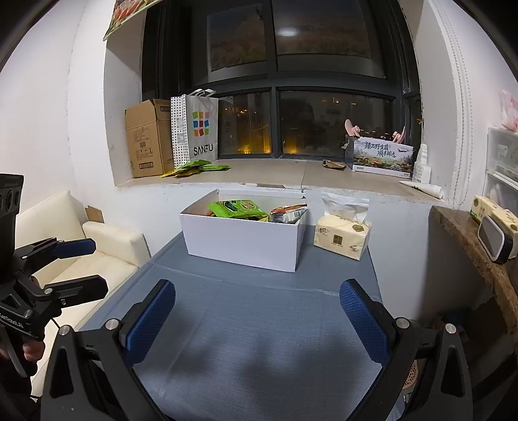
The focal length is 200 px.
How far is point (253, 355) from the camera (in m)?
0.254
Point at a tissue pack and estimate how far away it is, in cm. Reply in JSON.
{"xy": [342, 236], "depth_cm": 44.1}
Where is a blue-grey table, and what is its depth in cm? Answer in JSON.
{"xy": [259, 324], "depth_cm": 30.8}
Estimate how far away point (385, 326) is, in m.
0.062
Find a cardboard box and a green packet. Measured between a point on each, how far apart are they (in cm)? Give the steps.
Cardboard box: pixel (147, 138), depth ≈ 79.8 cm
Green packet: pixel (236, 209), depth ≈ 49.9 cm
Difference in the image plane ≈ 60.5 cm
Depth difference = 79.8 - 49.9 = 29.9 cm
Straight-line distance = sqrt(difference in the image plane^2 + depth difference^2) = sqrt(60.5^2 + 29.9^2) = 67.5 cm
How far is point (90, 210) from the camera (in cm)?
99.9
